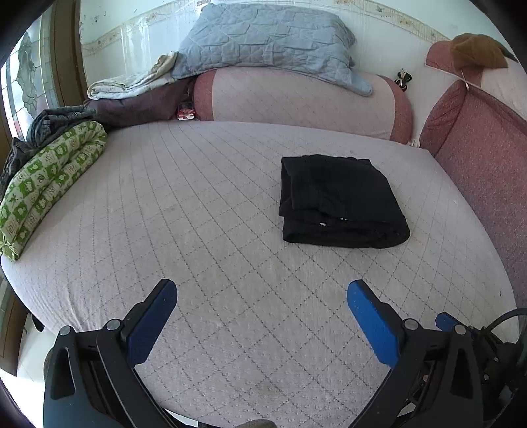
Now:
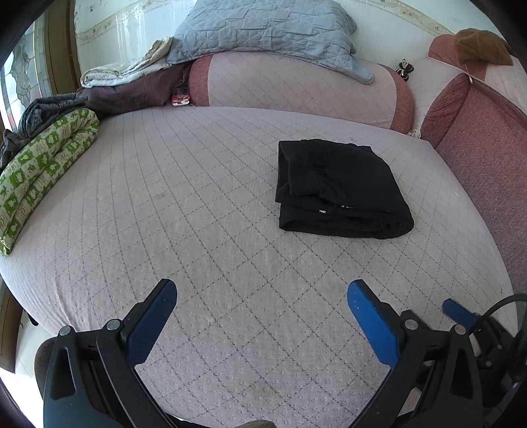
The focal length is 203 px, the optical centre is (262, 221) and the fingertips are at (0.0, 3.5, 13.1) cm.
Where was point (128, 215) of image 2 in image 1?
[140, 227]
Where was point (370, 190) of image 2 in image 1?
[367, 202]
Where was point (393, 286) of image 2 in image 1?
[390, 292]
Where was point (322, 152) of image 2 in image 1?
[323, 167]
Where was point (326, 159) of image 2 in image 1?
[326, 174]
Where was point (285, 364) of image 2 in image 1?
[288, 364]
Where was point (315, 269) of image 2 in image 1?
[316, 277]
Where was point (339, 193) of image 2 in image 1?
[338, 206]
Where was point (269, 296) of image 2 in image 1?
[274, 302]
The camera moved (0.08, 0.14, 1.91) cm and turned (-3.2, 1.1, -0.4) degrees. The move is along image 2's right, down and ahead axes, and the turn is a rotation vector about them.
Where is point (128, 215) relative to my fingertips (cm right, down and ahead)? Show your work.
In image 1: (140, 227)
Lens distortion: too large to triangulate
Estimated depth ≈ 25.5 cm
Right of the camera ≈ -19.9 cm
Down from the camera ≈ -0.9 cm
Offset = (right, down, depth) − fingertips = (-19.9, -0.9, 25.5) − (0.0, 3.5, 13.1) = (-19.9, -4.4, 12.4) cm
Between the fingers? no
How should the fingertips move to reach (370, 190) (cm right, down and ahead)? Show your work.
In image 1: (367, 202)
Lens distortion: too large to triangulate
Estimated depth ≈ 23.8 cm
Right of the camera ≈ 14.2 cm
Down from the camera ≈ -4.1 cm
Offset = (right, down, depth) − fingertips = (14.2, -4.1, 23.8) − (0.0, 3.5, 13.1) = (14.2, -7.6, 10.7) cm
Between the fingers? no
